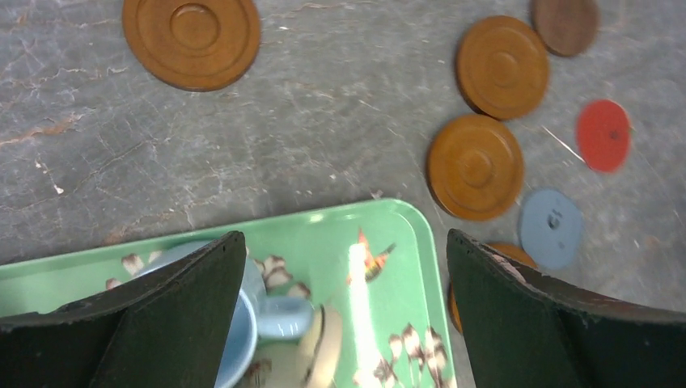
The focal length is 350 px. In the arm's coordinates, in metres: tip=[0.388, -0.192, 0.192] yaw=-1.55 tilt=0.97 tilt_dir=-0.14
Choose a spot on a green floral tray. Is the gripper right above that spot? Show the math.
Green floral tray: pixel (396, 355)
Going straight down, the gripper lands at: (303, 228)
Offset right in the picture ~ 0.090 m
Offset up in the picture ~ -0.125 m
Picture right, in the arm's axes = (cos(yaw), sin(yaw)) = (cos(-1.55), sin(-1.55)) = (0.021, -1.000)
Picture up, in the arm's axes = (-sin(yaw), cos(yaw)) = (1.000, 0.021)
Move = offset right * picture right + offset up * picture up = 0.090 * (0.021, -1.000) + (-0.125) * (1.000, 0.021) = (-0.123, -0.093) m
Target = tip + move = (0.388, -0.192) + (-0.123, -0.093) = (0.265, -0.285) m
Distance to move = sqrt((-0.123)**2 + (-0.093)**2) = 0.154 m
Lined up (within 0.02 m)? 0.154 >= 0.02, so no
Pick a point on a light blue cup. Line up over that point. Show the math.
Light blue cup: pixel (270, 317)
Going straight down, the gripper lands at: (303, 228)
Offset right in the picture ~ -0.029 m
Offset up in the picture ~ -0.058 m
Picture right, in the arm's axes = (cos(yaw), sin(yaw)) = (cos(-1.55), sin(-1.55)) = (0.021, -1.000)
Picture up, in the arm's axes = (-sin(yaw), cos(yaw)) = (1.000, 0.021)
Move = offset right * picture right + offset up * picture up = -0.029 * (0.021, -1.000) + (-0.058) * (1.000, 0.021) = (-0.059, 0.028) m
Target = tip + move = (0.388, -0.192) + (-0.059, 0.028) = (0.329, -0.164) m
Distance to move = sqrt((-0.059)**2 + 0.028**2) = 0.065 m
Lined up before moving (within 0.02 m)? 0.065 >= 0.02, so no
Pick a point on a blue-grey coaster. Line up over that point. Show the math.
Blue-grey coaster: pixel (551, 218)
Going straight down, the gripper lands at: (303, 228)
Offset right in the picture ~ 0.274 m
Offset up in the picture ~ 0.005 m
Picture right, in the arm's axes = (cos(yaw), sin(yaw)) = (cos(-1.55), sin(-1.55)) = (0.021, -1.000)
Picture up, in the arm's axes = (-sin(yaw), cos(yaw)) = (1.000, 0.021)
Move = offset right * picture right + offset up * picture up = 0.274 * (0.021, -1.000) + 0.005 * (1.000, 0.021) = (0.011, -0.274) m
Target = tip + move = (0.388, -0.192) + (0.011, -0.274) = (0.399, -0.466) m
Distance to move = sqrt(0.011**2 + (-0.274)**2) = 0.274 m
Lined up before moving (within 0.02 m)? 0.274 >= 0.02, so no
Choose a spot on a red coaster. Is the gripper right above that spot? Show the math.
Red coaster: pixel (603, 127)
Going straight down, the gripper lands at: (303, 228)
Offset right in the picture ~ 0.351 m
Offset up in the picture ~ 0.112 m
Picture right, in the arm's axes = (cos(yaw), sin(yaw)) = (cos(-1.55), sin(-1.55)) = (0.021, -1.000)
Picture up, in the arm's axes = (-sin(yaw), cos(yaw)) = (1.000, 0.021)
Move = offset right * picture right + offset up * picture up = 0.351 * (0.021, -1.000) + 0.112 * (1.000, 0.021) = (0.119, -0.349) m
Target = tip + move = (0.388, -0.192) + (0.119, -0.349) = (0.507, -0.541) m
Distance to move = sqrt(0.119**2 + (-0.349)**2) = 0.369 m
Lined up (within 0.02 m)? 0.369 >= 0.02, so no
